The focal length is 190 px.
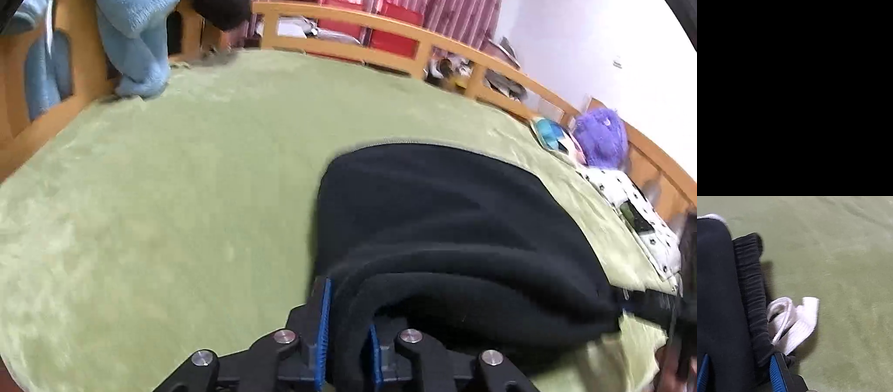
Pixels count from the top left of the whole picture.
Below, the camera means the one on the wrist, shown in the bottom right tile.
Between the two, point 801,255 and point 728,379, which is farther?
point 801,255

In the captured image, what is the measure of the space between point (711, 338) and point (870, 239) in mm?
217

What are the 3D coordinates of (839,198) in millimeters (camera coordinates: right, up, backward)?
(90, 168, -315)

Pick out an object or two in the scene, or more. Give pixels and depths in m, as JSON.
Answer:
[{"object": "ribbed waistband", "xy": [752, 290], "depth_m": 0.156}, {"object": "white drawstring", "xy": [791, 318], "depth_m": 0.152}]

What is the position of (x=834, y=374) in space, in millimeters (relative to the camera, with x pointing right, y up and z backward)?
(35, -62, -145)

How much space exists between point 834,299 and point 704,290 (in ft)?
0.395

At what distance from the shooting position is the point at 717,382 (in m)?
0.105

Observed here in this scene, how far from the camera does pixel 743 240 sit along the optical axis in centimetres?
18.8

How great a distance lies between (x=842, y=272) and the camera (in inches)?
8.14

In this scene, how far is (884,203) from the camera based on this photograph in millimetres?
285

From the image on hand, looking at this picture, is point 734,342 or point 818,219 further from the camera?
point 818,219

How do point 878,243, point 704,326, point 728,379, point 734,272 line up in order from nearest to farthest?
point 728,379 → point 704,326 → point 734,272 → point 878,243

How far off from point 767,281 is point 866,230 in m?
0.155

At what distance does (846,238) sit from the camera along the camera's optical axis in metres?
0.242

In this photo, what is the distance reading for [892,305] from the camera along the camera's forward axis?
0.172 meters

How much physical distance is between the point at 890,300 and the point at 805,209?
0.211 meters

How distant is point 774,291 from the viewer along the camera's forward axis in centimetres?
20.6

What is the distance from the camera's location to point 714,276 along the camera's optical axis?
150 millimetres
